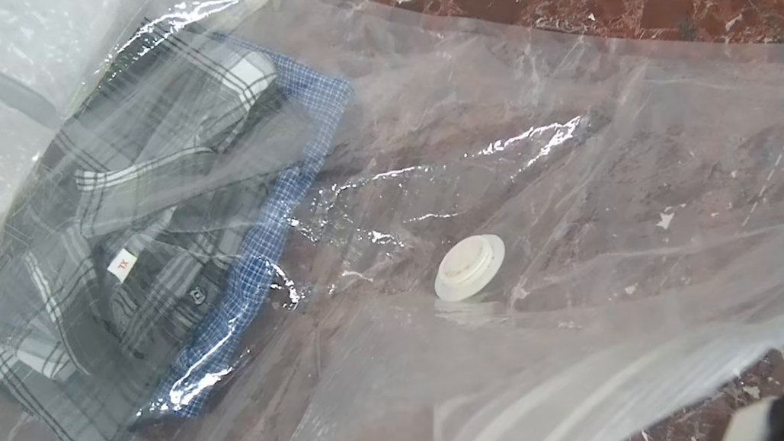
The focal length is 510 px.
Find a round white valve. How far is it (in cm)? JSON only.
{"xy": [470, 263], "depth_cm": 36.2}
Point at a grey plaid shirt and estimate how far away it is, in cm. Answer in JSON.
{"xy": [99, 282], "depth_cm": 38.5}
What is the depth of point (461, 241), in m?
0.368
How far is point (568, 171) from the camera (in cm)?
36.2
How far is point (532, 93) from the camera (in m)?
0.387
